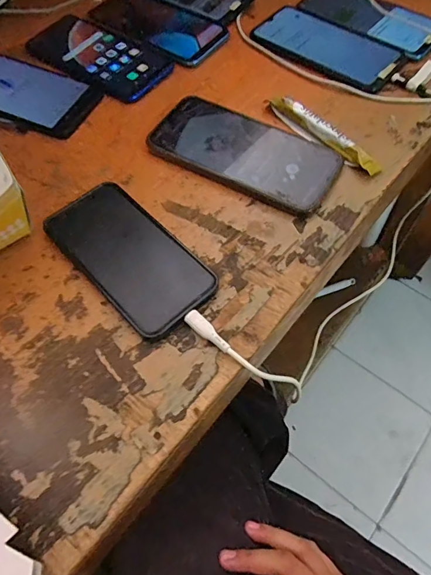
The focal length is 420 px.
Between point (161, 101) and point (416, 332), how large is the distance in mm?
984

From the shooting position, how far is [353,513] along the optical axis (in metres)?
0.94

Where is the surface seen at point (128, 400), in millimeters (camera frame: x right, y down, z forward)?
(-59, 76, 286)

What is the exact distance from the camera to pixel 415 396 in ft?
3.56

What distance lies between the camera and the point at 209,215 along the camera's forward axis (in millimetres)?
364

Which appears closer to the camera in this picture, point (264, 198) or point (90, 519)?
point (90, 519)

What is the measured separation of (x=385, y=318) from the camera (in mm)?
1156

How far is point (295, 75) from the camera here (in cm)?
44.6

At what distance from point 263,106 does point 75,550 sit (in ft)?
1.32

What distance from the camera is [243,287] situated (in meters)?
0.33

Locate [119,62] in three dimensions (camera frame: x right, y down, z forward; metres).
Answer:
(-0.103, -0.243, 0.458)

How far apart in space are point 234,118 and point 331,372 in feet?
2.76

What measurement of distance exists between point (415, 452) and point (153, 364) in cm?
97.7

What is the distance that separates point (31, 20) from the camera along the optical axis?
51.7cm

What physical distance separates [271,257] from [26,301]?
19.5cm

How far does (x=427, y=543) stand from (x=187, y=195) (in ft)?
3.20

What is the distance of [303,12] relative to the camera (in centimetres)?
48.3

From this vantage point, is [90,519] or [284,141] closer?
[90,519]

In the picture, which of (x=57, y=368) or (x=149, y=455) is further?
(x=57, y=368)

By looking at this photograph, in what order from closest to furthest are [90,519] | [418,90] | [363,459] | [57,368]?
[90,519], [57,368], [418,90], [363,459]

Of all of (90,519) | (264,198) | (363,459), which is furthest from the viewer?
(363,459)

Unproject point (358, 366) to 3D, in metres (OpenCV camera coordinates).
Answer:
(0.371, 0.207, 1.105)

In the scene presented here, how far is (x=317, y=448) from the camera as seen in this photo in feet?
3.36
